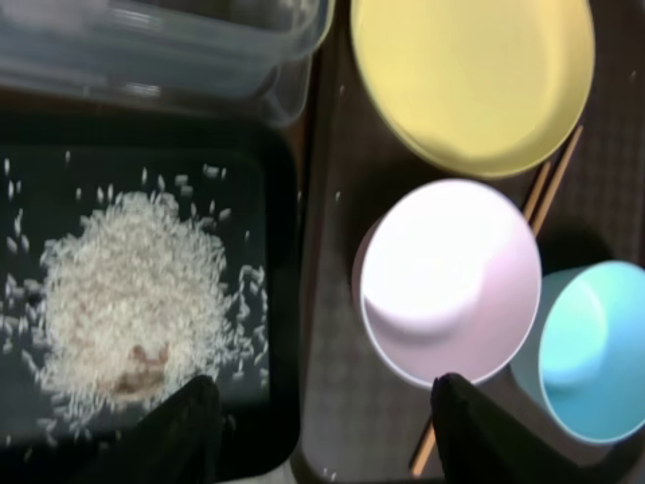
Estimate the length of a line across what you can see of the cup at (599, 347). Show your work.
Real span: about 12.0 cm
Edges: (567, 433), (632, 263)
Apparent span = sqrt((632 - 567)^2 + (433 - 263)^2) = 182 px
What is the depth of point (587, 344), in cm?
33.6
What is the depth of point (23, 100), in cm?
21.9
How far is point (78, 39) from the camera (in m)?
0.20
